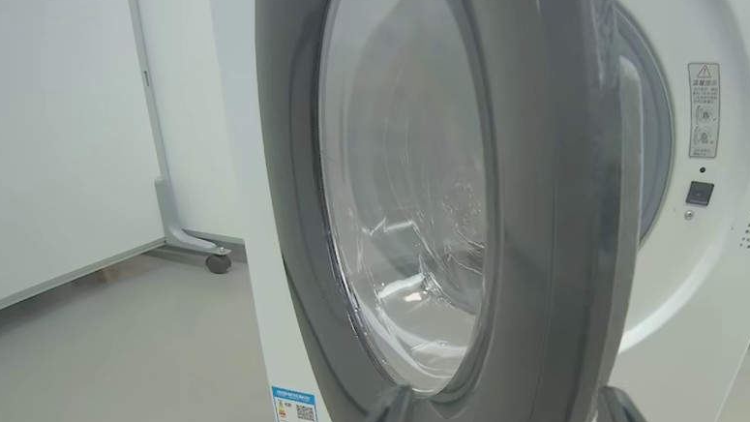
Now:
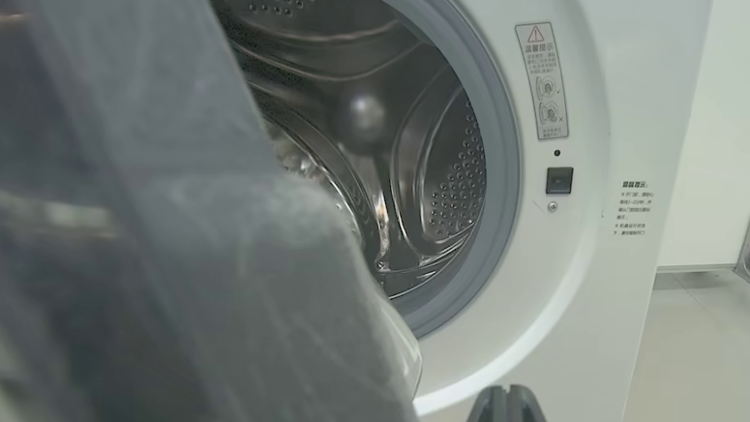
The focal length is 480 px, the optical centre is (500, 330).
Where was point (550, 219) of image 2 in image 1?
[684, 225]
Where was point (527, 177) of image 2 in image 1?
[673, 186]
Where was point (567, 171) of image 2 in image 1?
[708, 187]
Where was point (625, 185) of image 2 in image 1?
out of view
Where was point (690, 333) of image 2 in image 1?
out of view
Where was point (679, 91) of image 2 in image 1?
out of view
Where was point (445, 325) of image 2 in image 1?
hidden
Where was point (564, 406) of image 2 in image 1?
[662, 400]
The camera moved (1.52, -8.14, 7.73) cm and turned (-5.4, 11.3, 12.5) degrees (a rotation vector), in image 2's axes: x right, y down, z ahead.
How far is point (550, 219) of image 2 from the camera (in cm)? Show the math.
Match in image 1: (684, 225)
Lens distortion: small
Without the rotation = (684, 225) rotated by (5.4, -11.3, -12.5) degrees = (555, 156)
Parallax in y = 156 − 219 = -63 px
Pixels from centre = 156 − 330 = -174 px
Depth = (focal length × move down − pixels from centre × move ahead) ÷ parallax = (480 × (-8.14) − (-174) × 7.73) ÷ (-63) = (-3907.2 − (-1345.02)) ÷ (-63) = -2562.18 ÷ (-63) = 40.7 cm
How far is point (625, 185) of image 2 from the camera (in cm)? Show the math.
Match in image 1: out of view, so can't triangulate
Depth by eye ≈ 37.4 cm
